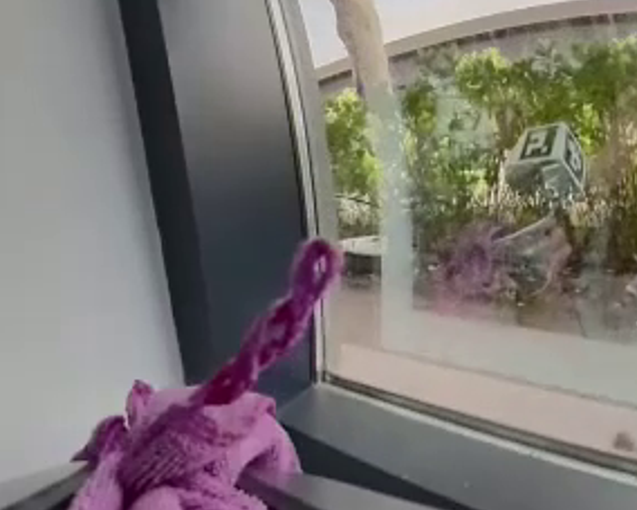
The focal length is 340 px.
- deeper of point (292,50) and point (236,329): Point (292,50)
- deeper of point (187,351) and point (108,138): Point (187,351)
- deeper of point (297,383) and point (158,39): Point (297,383)
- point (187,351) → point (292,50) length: 26.2 cm
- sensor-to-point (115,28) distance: 18.5 cm
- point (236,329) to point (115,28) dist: 22.8 cm
